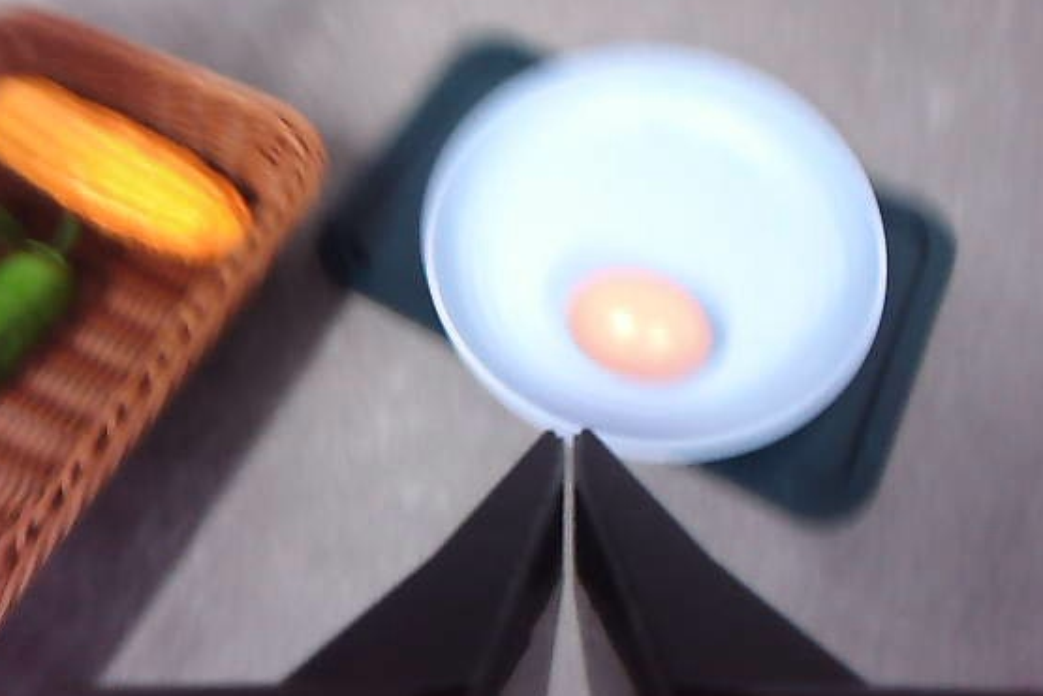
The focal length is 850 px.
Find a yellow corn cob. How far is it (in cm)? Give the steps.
Location: (128, 179)
Opposite edges: (84, 218), (135, 122)
Span in the image = sqrt((135 - 84)^2 + (218 - 122)^2) = 109 px
True span ≈ 4.8 cm
Depth = focal length * true span / span in the image = 850 * 4.8 / 109 = 37.4 cm
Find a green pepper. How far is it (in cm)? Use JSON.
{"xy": [25, 296], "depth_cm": 35.3}
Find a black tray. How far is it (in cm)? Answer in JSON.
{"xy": [818, 471], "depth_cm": 34.6}
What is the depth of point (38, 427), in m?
0.348
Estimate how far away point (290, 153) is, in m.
0.361
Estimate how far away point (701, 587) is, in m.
0.080
